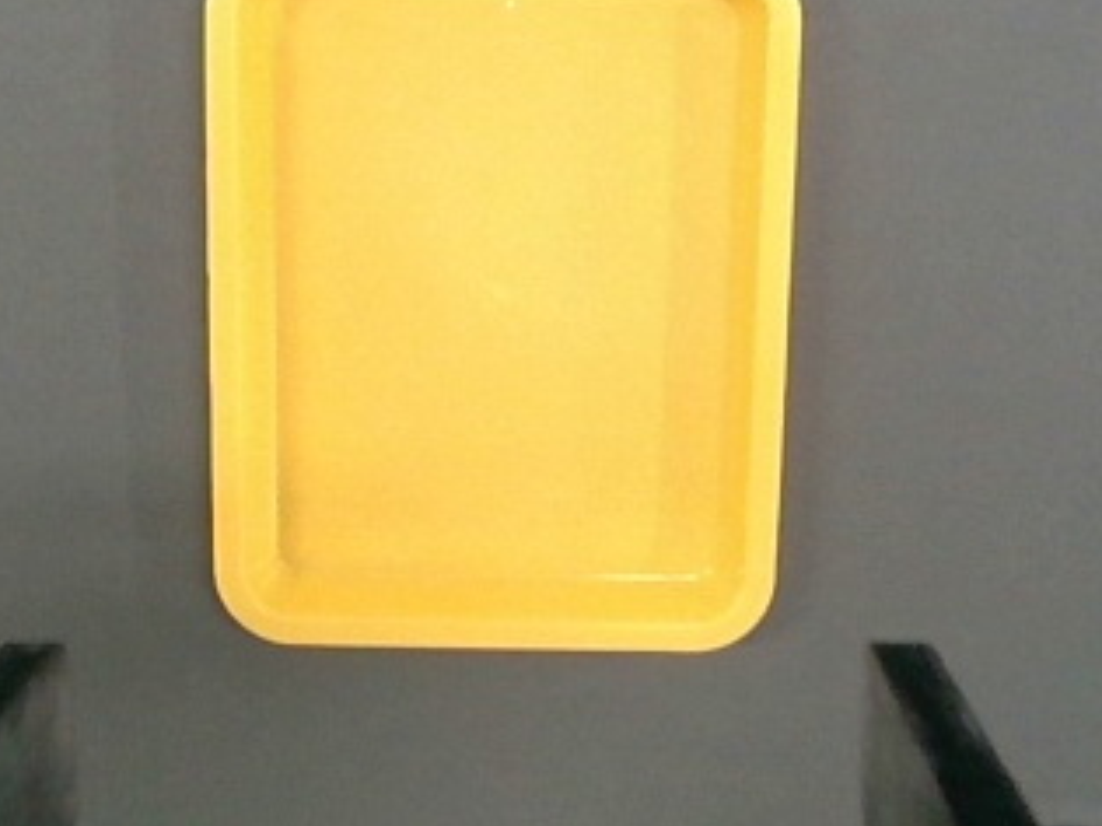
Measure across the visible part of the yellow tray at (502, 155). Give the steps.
Real span ≈ 26.4 cm
Edges: (210, 286), (784, 295)
Span in pixels = √((784 − 210)² + (295 − 286)²) = 574 px
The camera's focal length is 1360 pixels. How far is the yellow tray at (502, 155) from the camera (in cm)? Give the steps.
Distance = focal length × real span ÷ span in pixels = 1360 × 26.4 ÷ 574 = 62.6 cm
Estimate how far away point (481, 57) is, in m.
0.63
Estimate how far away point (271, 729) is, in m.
0.68
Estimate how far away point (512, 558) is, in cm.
67.0
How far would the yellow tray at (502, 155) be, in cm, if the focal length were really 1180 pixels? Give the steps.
Distance = focal length × real span ÷ span in pixels = 1180 × 26.4 ÷ 574 = 54.3 cm
